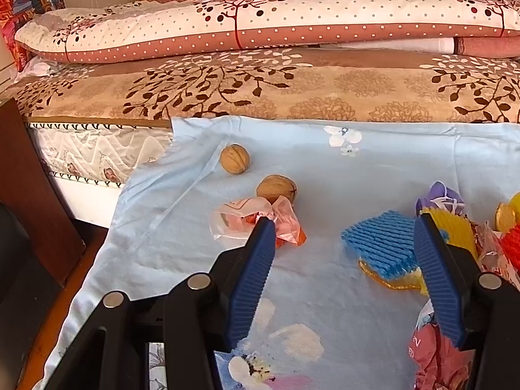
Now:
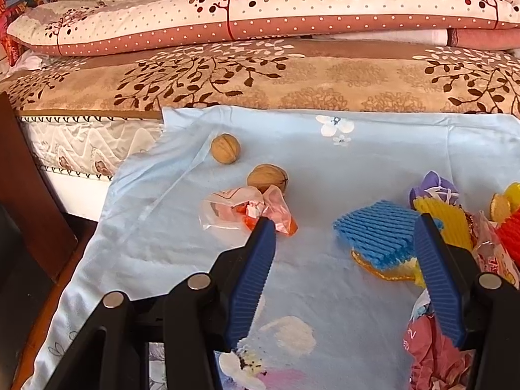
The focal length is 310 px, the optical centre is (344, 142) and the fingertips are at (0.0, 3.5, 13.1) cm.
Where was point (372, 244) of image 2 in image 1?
[379, 255]
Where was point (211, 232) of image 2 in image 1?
[221, 241]
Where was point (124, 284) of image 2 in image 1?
[134, 291]
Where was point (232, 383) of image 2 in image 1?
[241, 388]
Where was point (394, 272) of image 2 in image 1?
[400, 282]
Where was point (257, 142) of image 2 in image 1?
[266, 153]
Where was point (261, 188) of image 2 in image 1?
[271, 199]
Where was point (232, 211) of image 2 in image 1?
[242, 221]
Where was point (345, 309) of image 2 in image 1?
[352, 318]
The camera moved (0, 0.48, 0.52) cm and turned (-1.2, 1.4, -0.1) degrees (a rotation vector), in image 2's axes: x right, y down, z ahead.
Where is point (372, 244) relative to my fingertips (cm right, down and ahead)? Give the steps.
Match in image 1: (379, 255)
Lens distortion: small
Corrected for the turn = (379, 255) rotated by (1.2, -1.4, 0.1) degrees = (371, 247)
Disparity in y = 247 - 244 = 3 px, too small to triangulate
Depth: about 20.8 cm
Right of the camera: about 2.0 cm
Down from the camera: about 7.2 cm
Offset = (right, down, depth) - fingertips = (2.0, 7.2, 20.8) - (0.0, 3.5, 13.1) = (2.0, 3.7, 7.7) cm
Between the fingers? no
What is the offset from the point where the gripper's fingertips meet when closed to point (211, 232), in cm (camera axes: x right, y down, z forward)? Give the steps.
Match in image 1: (221, 241)
Lens distortion: too large to triangulate
Depth: about 21.7 cm
Right of the camera: about -10.3 cm
Down from the camera: about 7.0 cm
Offset = (right, down, depth) - fingertips = (-10.3, 7.0, 21.7) - (0.0, 3.5, 13.1) = (-10.3, 3.5, 8.6) cm
Between the fingers? no
